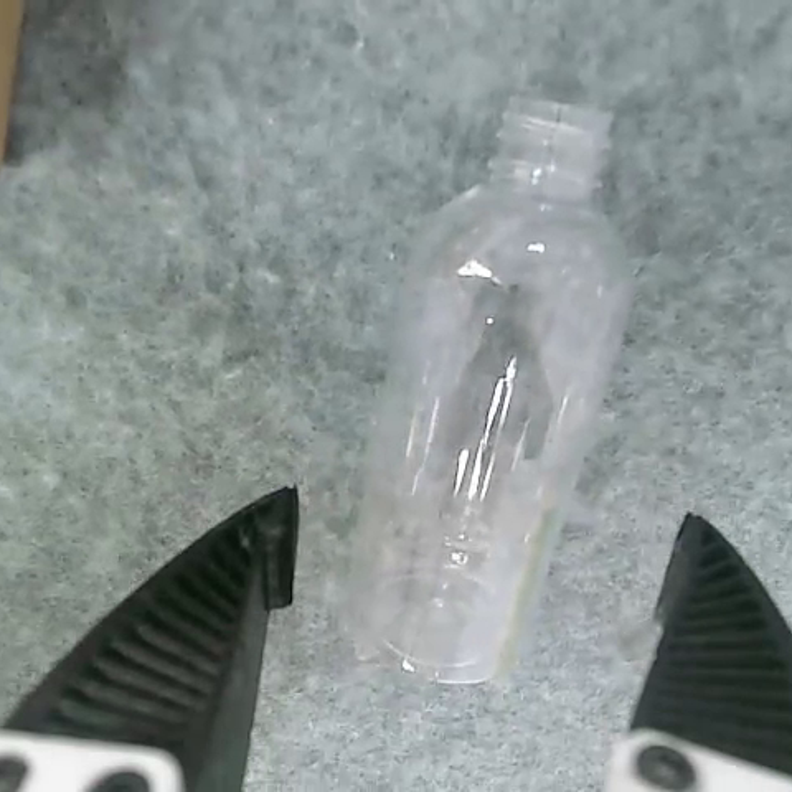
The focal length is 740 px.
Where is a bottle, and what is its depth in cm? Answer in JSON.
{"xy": [510, 325], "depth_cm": 16.7}
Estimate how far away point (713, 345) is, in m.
0.17
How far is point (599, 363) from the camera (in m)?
0.17
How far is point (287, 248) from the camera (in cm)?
15.9
